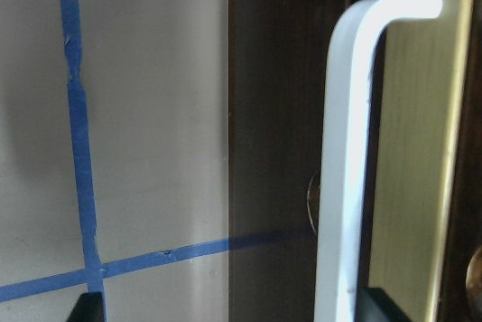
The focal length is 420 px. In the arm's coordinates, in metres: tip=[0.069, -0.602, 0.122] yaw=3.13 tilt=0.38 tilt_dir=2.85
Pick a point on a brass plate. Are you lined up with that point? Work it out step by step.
Brass plate: pixel (418, 111)
Where the gripper would land: (145, 200)
Error right in the image ≈ 0.053 m
Error up in the image ≈ 0.073 m
Image right, in the arm's axes = (cos(yaw), sin(yaw)) = (cos(3.13), sin(3.13)) = (-1.000, 0.012)
Image up, in the arm's axes = (-sin(yaw), cos(yaw)) = (-0.012, -1.000)
Move = error right * image right + error up * image up = 0.053 * (-1.000, 0.012) + 0.073 * (-0.012, -1.000) = (-0.054, -0.072) m
Goal = tip + move = (0.069, -0.602) + (-0.054, -0.072) = (0.015, -0.674) m
Length of the move = sqrt((-0.054)^2 + (-0.072)^2) = 0.090 m
Lined up (within 0.02 m)? 0.090 >= 0.02, so no
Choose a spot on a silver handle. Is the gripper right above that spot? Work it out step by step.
Silver handle: pixel (347, 183)
Where the gripper would land: (145, 200)
Error right in the image ≈ 0.036 m
Error up in the image ≈ 0.046 m
Image right, in the arm's axes = (cos(yaw), sin(yaw)) = (cos(3.13), sin(3.13)) = (-1.000, 0.012)
Image up, in the arm's axes = (-sin(yaw), cos(yaw)) = (-0.012, -1.000)
Move = error right * image right + error up * image up = 0.036 * (-1.000, 0.012) + 0.046 * (-0.012, -1.000) = (-0.037, -0.046) m
Goal = tip + move = (0.069, -0.602) + (-0.037, -0.046) = (0.032, -0.648) m
Length of the move = sqrt((-0.037)^2 + (-0.046)^2) = 0.059 m
Lined up (within 0.02 m)? 0.059 >= 0.02, so no
